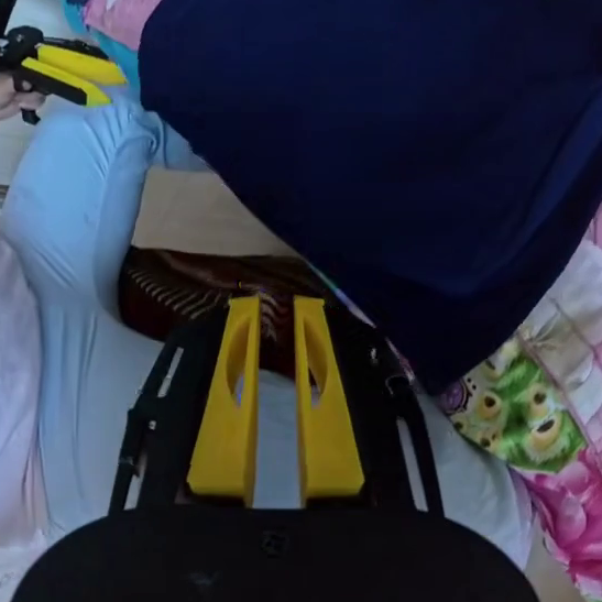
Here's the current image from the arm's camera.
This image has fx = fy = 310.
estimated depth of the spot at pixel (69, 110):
32.9 cm
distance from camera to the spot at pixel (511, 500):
17.1 cm
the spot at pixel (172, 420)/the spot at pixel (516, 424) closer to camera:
The spot at pixel (172, 420)
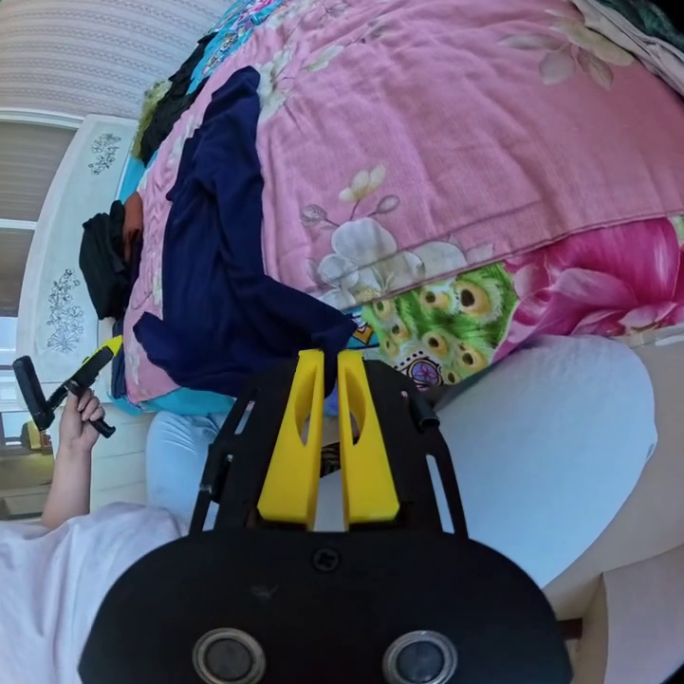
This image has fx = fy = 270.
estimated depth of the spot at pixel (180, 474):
41.4 cm
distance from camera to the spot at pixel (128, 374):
66.0 cm
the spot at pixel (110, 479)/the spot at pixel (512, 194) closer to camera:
The spot at pixel (512, 194)
